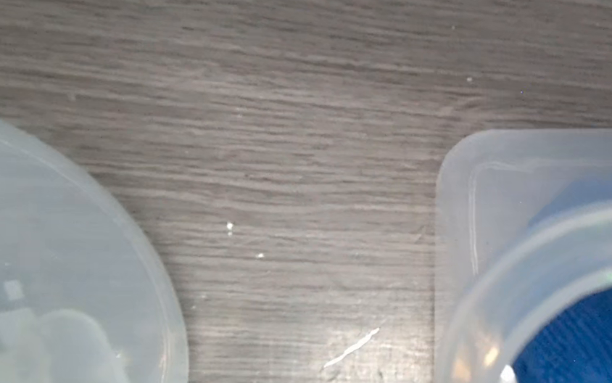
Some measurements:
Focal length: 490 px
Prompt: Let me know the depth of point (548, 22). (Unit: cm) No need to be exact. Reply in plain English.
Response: Maybe 13 centimetres.

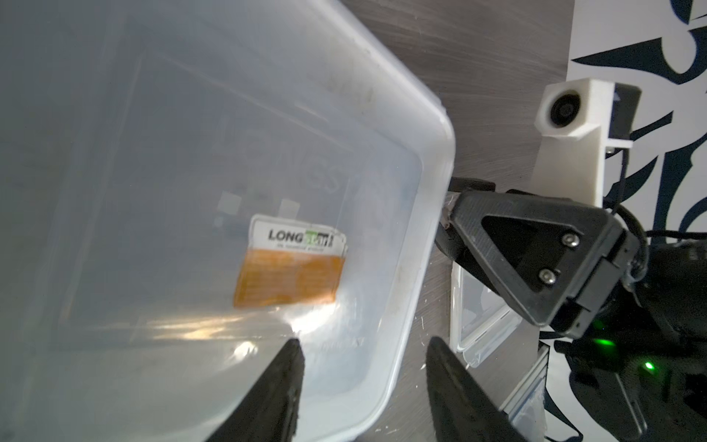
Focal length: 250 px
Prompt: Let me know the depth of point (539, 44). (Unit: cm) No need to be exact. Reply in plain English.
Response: Maybe 37 centimetres.

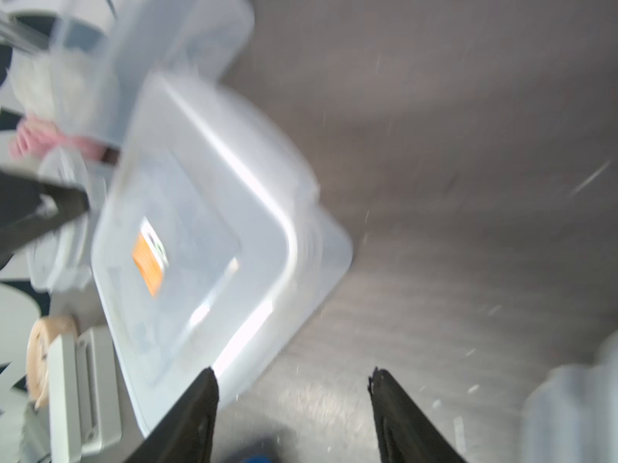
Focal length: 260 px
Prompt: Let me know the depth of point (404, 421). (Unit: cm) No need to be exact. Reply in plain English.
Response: Maybe 6 centimetres.

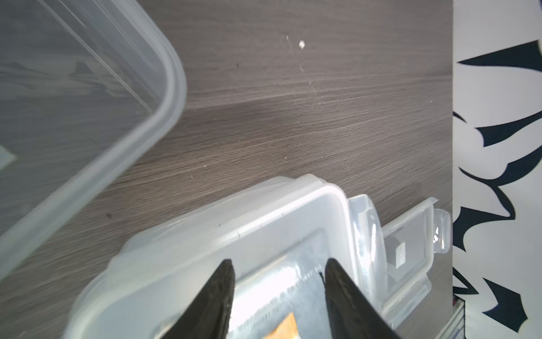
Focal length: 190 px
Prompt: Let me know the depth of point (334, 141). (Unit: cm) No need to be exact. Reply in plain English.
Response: Maybe 25 centimetres.

